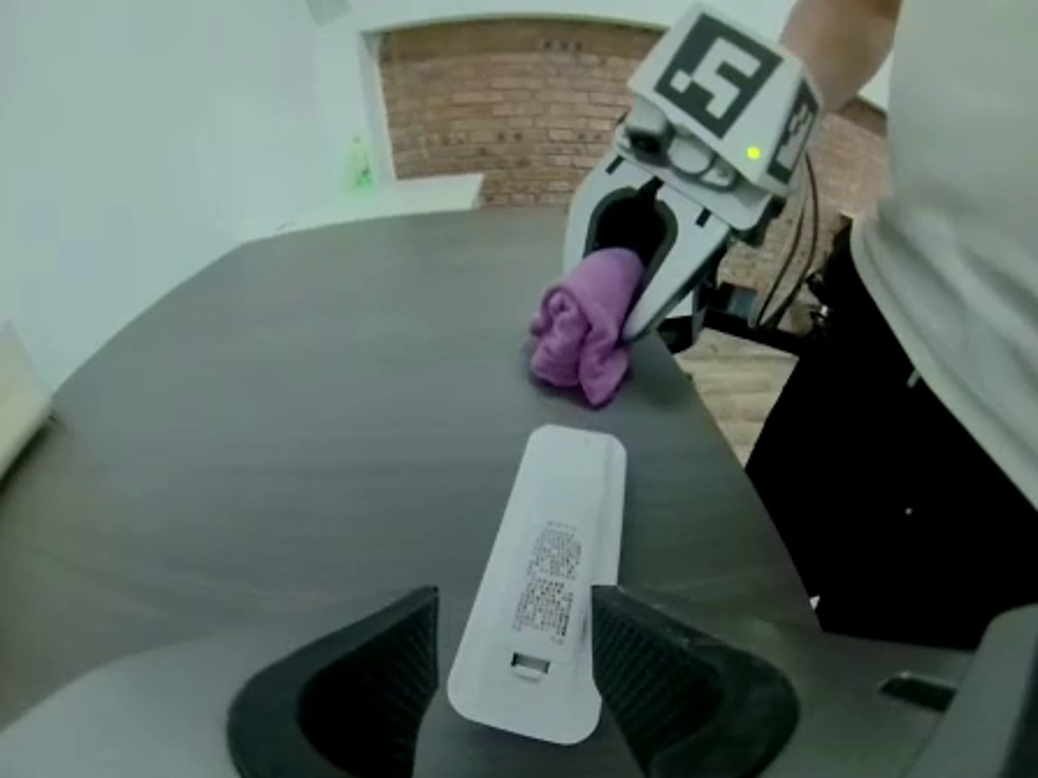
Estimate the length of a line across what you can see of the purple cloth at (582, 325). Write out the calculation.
True size ≈ 8.3 cm
Endpoints: (573, 385), (593, 254)
Size in pixels = √((593 - 573)² + (385 - 254)²) = 133 px
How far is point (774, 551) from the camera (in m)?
0.141
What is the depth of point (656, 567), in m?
0.142
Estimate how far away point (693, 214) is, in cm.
17.6
